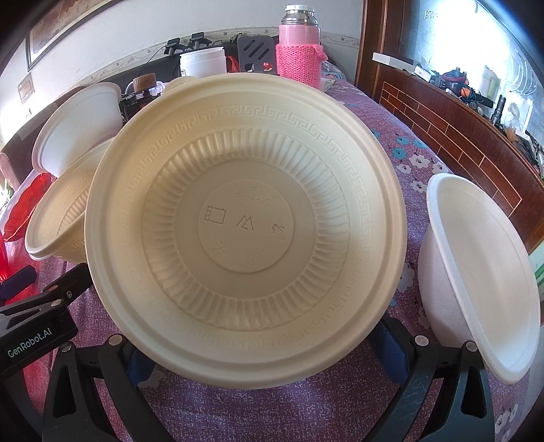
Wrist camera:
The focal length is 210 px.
From where the camera sits, does point (407, 156) lie nearer than point (275, 152)?
nope
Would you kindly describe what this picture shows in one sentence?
A large cream bowl is seen close up between black gripper fingers, with other pale containers around it and a pink bottle in the background.
Check whether point (217, 260) lies at a greater depth than point (430, 162).
nope
How far away does the cream bowl @ (245, 221) sit from the point where this was shot? Answer in a sentence.
The camera is 9cm from the cream bowl @ (245, 221).
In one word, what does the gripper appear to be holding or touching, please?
Bowl
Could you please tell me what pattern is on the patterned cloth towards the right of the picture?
A flower pattern
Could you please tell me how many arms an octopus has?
An octopus has eight arms.
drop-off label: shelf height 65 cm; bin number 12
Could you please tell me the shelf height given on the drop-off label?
65 cm
